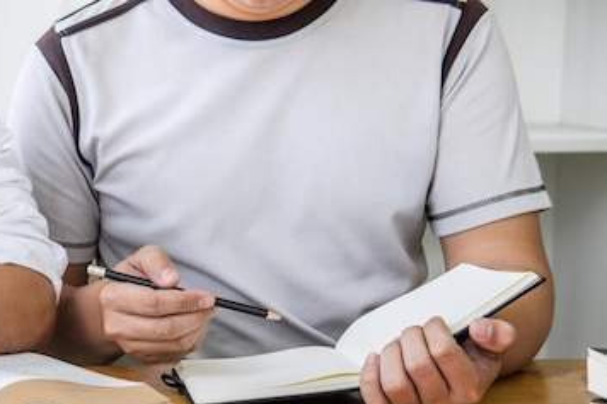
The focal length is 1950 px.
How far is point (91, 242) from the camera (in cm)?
177.6
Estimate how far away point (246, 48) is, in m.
1.73
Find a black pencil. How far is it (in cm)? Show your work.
Location: (152, 285)
Edge pixels: (89, 268), (280, 317)
Span in pixels = sqrt((280 - 89)^2 + (317 - 268)^2) = 197 px
Physical span: about 15.8 cm
Distance = focal length * physical span / span in pixels = 1950 * 15.8 / 197 = 156.4 cm
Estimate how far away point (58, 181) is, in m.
1.76
